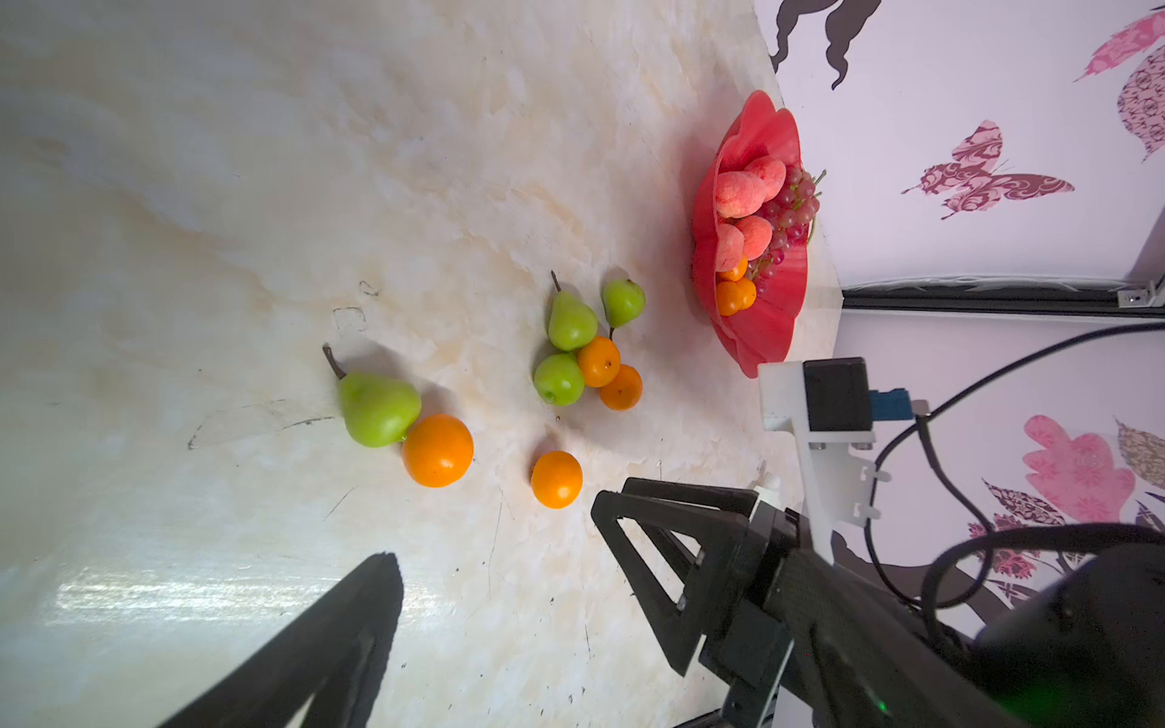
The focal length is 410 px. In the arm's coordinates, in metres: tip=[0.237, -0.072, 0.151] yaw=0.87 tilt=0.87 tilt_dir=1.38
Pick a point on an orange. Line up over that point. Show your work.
Orange: at (438, 443)
Going straight down, the gripper lands at: (366, 445)
Gap right in the picture ≈ 0.022 m
Gap up in the picture ≈ 0.002 m
Picture right, in the arm's axes = (cos(yaw), sin(yaw)) = (cos(0.87), sin(0.87)) = (0.645, 0.764)
Picture up, in the arm's axes = (-sin(yaw), cos(yaw)) = (-0.764, 0.645)
Move = gap right × picture right + gap up × picture up = 0.022 × (0.645, 0.764) + 0.002 × (-0.764, 0.645) = (0.013, 0.018) m
Target = tip + move = (0.237, -0.072) + (0.013, 0.018) = (0.250, -0.054) m
Distance to move = √(0.013² + 0.018²) = 0.022 m
Lined up already (within 0.02 m)? 0.022 ≥ 0.02, so no
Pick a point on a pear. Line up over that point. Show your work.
Pear: at (378, 400)
Going straight down, the gripper lands at: (366, 445)
Gap right in the picture ≈ -0.002 m
Gap up in the picture ≈ 0.024 m
Picture right, in the arm's axes = (cos(yaw), sin(yaw)) = (cos(0.87), sin(0.87)) = (0.645, 0.764)
Picture up, in the arm's axes = (-sin(yaw), cos(yaw)) = (-0.764, 0.645)
Move = gap right × picture right + gap up × picture up = -0.002 × (0.645, 0.764) + 0.024 × (-0.764, 0.645) = (-0.020, 0.014) m
Target = tip + move = (0.237, -0.072) + (-0.020, 0.014) = (0.217, -0.058) m
Distance to move = √((-0.020)² + 0.014²) = 0.024 m
Lined up already (within 0.02 m)? 0.024 ≥ 0.02, so no
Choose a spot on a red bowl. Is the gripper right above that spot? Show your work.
Red bowl: at (754, 335)
Going straight down, the gripper lands at: (366, 445)
Gap right in the picture ≈ 0.392 m
Gap up in the picture ≈ 0.034 m
Picture right, in the arm's axes = (cos(yaw), sin(yaw)) = (cos(0.87), sin(0.87)) = (0.645, 0.764)
Picture up, in the arm's axes = (-sin(yaw), cos(yaw)) = (-0.764, 0.645)
Move = gap right × picture right + gap up × picture up = 0.392 × (0.645, 0.764) + 0.034 × (-0.764, 0.645) = (0.227, 0.321) m
Target = tip + move = (0.237, -0.072) + (0.227, 0.321) = (0.464, 0.249) m
Distance to move = √(0.227² + 0.321²) = 0.393 m
Lined up (within 0.02 m)? 0.393 ≥ 0.02, so no
